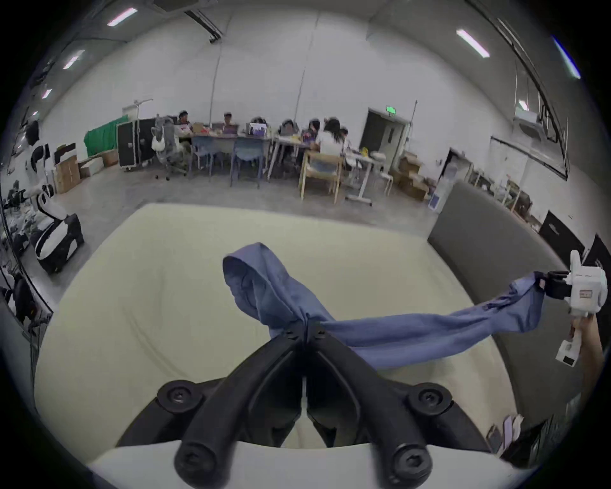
From this vantage point, how far off is the point at (273,180)? In meters, please. -> 3.12 m
From this vantage point, how far off is the point at (382,98)? In meters, please. -> 3.97 m
From this vantage point, how far off is the point at (421,188)? In meters, please. -> 4.20 m
From this vantage point, how far off is the point at (298,131)? In meters, please. -> 3.59 m
From this vantage point, how far off is the point at (401,196)? In meters, please. -> 4.18 m
From this vantage point, how far off is the point at (434,141)? In meters, please. -> 4.68 m
what is distance of the point at (430,116) to the camera
In meters, please. -> 4.14 m
